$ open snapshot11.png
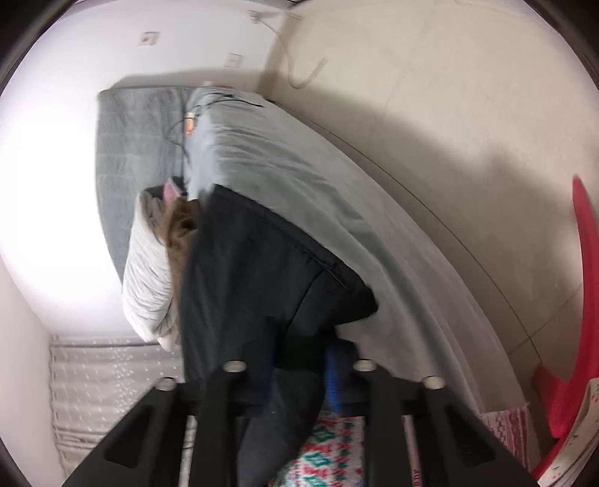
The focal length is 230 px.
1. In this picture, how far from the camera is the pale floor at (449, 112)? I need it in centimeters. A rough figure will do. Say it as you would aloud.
Thirty-two centimetres.
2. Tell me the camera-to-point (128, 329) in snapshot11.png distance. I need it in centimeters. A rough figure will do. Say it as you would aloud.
Two hundred seven centimetres.
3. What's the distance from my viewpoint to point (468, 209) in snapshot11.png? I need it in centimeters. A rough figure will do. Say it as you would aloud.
Thirty-two centimetres.
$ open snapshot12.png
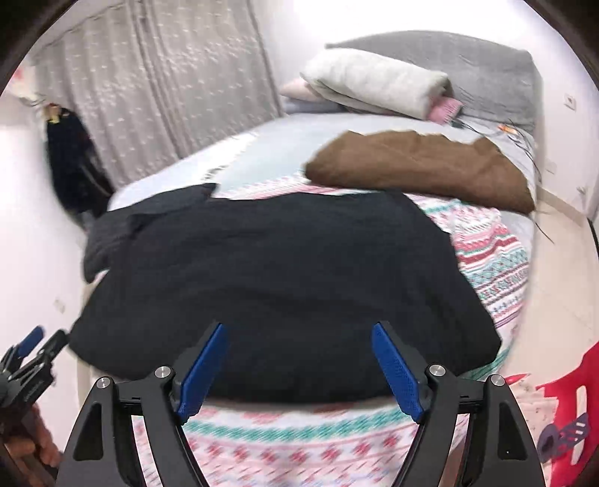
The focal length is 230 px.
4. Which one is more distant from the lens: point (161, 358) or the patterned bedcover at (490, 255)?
The patterned bedcover at (490, 255).
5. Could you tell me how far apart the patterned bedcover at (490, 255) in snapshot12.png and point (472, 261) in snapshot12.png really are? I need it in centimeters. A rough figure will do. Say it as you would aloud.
Five centimetres.
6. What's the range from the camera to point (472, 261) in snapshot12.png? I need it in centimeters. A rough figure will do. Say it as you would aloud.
Twenty-eight centimetres.
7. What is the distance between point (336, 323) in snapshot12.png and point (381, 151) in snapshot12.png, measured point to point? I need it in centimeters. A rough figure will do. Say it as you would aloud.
Fifty centimetres.
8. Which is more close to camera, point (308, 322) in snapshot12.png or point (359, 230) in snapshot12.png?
Point (308, 322) in snapshot12.png.
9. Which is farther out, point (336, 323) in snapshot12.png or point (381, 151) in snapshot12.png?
Point (381, 151) in snapshot12.png.
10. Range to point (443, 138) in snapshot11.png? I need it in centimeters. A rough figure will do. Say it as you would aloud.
Thirty-four centimetres.
